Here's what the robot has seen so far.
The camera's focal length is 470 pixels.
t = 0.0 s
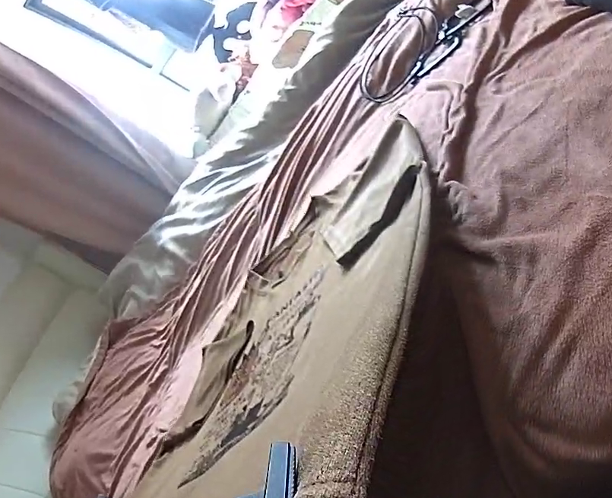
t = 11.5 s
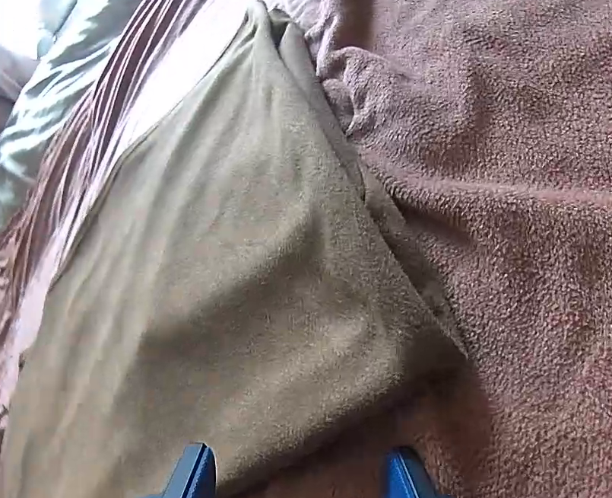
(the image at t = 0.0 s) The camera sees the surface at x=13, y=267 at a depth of 200 cm.
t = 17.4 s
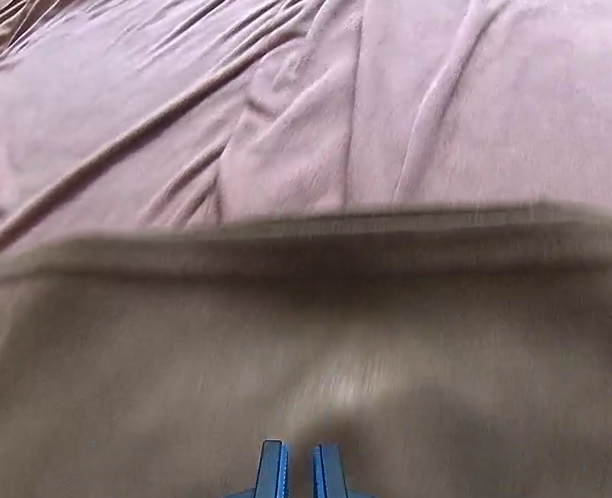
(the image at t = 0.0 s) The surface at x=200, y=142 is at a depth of 197 cm.
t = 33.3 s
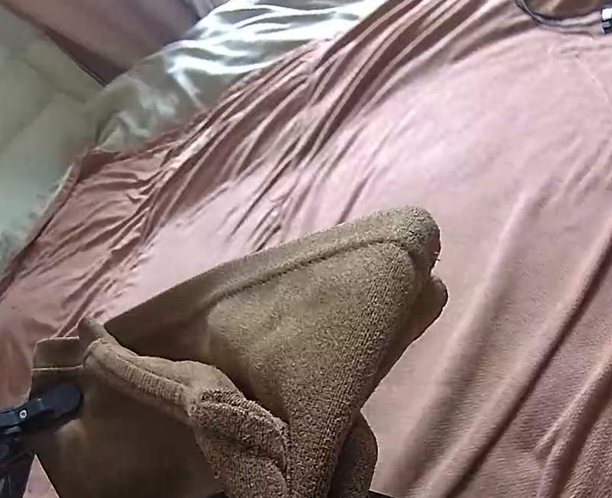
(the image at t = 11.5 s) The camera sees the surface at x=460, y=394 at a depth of 12 cm.
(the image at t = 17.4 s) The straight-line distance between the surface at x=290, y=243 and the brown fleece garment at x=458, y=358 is 6 cm.
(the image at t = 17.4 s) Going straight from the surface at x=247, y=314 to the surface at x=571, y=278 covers 10 cm.
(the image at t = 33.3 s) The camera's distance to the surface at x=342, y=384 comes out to 9 cm.
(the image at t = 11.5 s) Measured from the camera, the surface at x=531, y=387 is 11 cm away.
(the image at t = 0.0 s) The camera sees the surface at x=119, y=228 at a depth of 208 cm.
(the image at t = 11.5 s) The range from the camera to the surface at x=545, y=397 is 11 cm.
